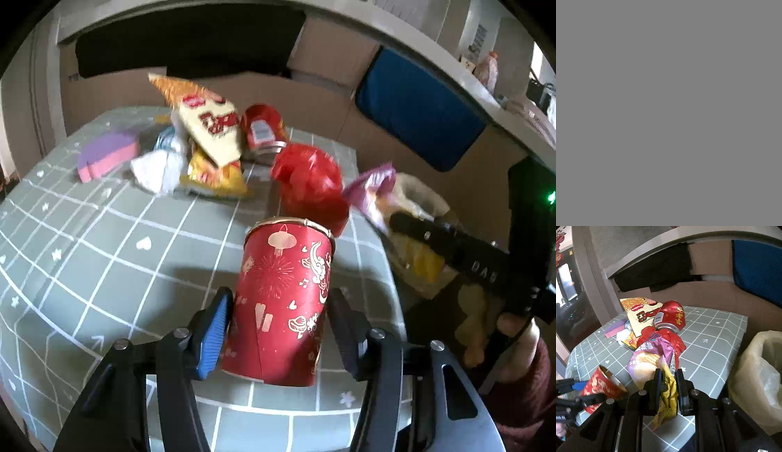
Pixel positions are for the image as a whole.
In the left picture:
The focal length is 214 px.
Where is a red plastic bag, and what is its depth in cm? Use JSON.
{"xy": [309, 181], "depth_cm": 18.3}
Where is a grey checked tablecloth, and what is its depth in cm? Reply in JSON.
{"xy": [121, 244], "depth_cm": 15.7}
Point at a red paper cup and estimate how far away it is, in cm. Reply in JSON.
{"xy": [285, 299], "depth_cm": 9.1}
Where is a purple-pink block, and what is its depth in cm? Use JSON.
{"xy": [107, 153], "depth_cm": 19.8}
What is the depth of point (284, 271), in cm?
9.7
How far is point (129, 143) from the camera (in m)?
0.22
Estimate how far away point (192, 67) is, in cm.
33.6
